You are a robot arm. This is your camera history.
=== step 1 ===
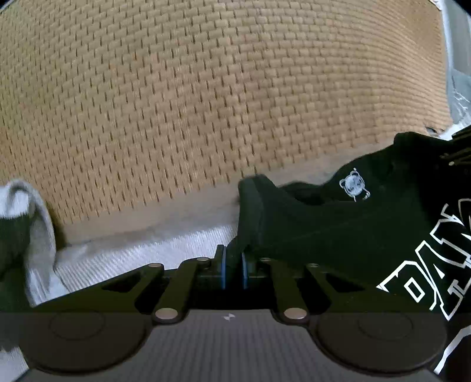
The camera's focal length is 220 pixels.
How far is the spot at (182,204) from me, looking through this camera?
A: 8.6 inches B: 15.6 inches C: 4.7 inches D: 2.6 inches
A: 8.6 inches

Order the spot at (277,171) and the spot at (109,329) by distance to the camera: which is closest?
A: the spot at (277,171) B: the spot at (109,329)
B: the spot at (109,329)

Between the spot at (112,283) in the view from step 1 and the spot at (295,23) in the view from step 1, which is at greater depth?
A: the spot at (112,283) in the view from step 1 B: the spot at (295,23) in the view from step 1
B: the spot at (295,23) in the view from step 1

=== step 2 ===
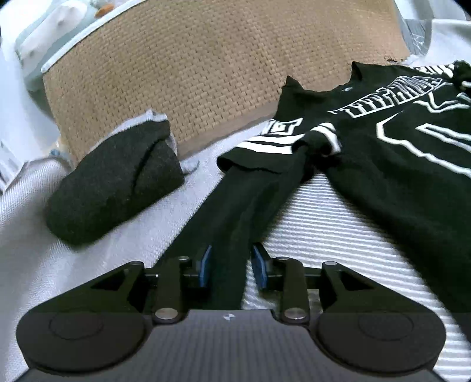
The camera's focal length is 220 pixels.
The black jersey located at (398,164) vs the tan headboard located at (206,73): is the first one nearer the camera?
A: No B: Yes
B: Yes

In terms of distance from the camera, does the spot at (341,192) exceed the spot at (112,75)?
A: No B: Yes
A: No

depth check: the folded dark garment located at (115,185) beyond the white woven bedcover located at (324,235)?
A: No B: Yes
B: Yes

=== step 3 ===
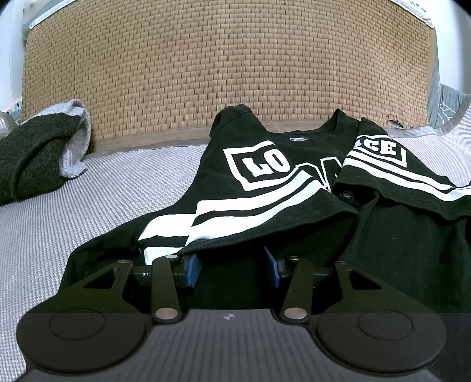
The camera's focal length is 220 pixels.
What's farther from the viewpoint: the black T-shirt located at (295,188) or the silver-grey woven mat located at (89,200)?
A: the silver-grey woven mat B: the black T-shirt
A: the silver-grey woven mat

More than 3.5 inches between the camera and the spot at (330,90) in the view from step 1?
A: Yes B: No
A: Yes

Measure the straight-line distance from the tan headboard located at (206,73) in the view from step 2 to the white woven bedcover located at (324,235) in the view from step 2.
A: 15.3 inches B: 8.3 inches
A: 15.3 inches

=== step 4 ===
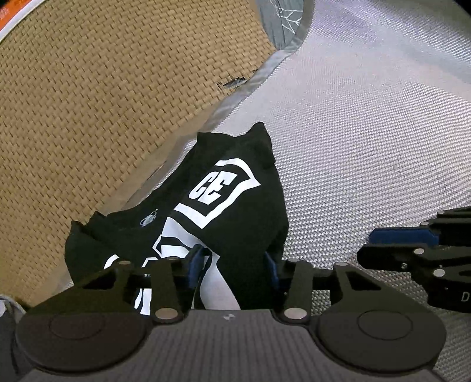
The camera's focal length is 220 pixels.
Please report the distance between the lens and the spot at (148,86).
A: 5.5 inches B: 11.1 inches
B: 11.1 inches

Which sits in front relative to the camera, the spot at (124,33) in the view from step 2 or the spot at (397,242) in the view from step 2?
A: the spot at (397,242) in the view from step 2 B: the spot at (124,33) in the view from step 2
A: the spot at (397,242) in the view from step 2

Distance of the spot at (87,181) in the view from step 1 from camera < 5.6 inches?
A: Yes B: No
B: No

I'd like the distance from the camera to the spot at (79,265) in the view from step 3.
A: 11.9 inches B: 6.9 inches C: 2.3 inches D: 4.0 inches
D: 4.0 inches

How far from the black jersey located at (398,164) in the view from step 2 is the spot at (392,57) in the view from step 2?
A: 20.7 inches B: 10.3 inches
A: 20.7 inches

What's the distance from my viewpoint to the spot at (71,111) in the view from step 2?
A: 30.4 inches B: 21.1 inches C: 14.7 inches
C: 14.7 inches

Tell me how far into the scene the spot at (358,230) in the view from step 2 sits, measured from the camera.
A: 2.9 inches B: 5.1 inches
B: 5.1 inches

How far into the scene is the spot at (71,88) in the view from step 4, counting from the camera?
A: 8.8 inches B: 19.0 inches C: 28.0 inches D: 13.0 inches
A: 8.8 inches

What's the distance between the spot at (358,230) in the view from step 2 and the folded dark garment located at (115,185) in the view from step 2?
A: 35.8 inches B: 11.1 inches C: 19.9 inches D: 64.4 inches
B: 11.1 inches

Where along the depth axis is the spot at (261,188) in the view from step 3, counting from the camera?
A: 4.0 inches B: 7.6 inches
B: 7.6 inches

